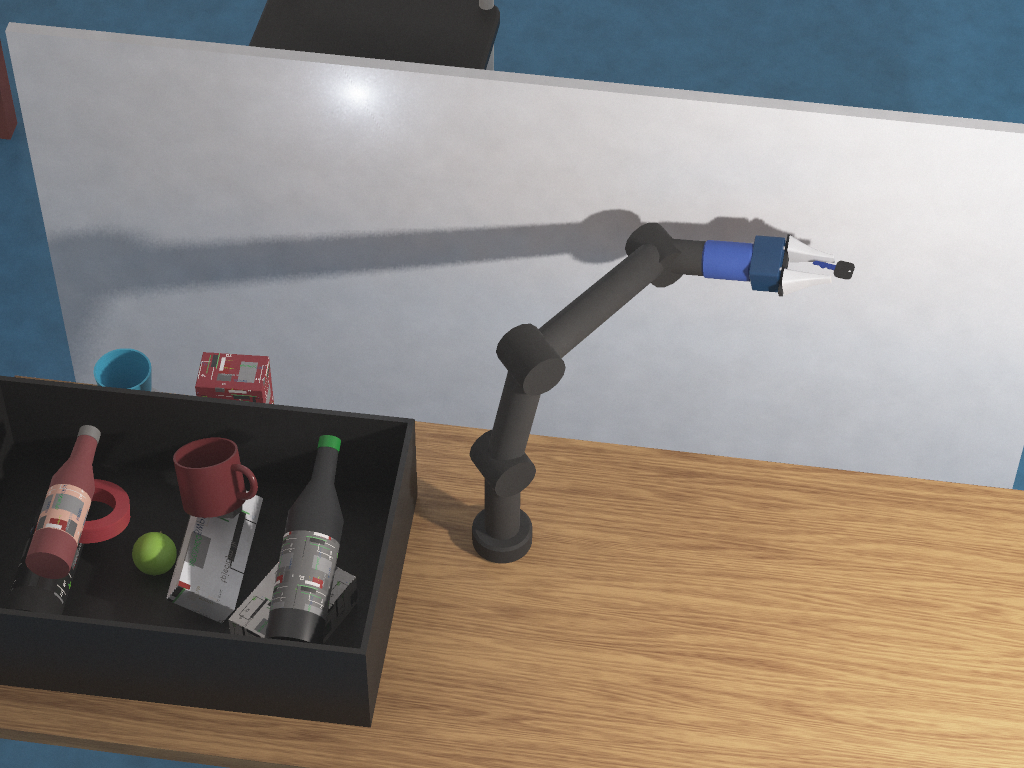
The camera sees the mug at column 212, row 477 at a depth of 319 cm.
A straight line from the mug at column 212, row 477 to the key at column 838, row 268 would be 92 cm long.
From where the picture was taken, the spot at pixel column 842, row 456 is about 378 cm away.
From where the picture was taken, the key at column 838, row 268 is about 331 cm away.
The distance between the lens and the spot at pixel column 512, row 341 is 306 cm.
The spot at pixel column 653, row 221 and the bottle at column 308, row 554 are 75 cm apart.
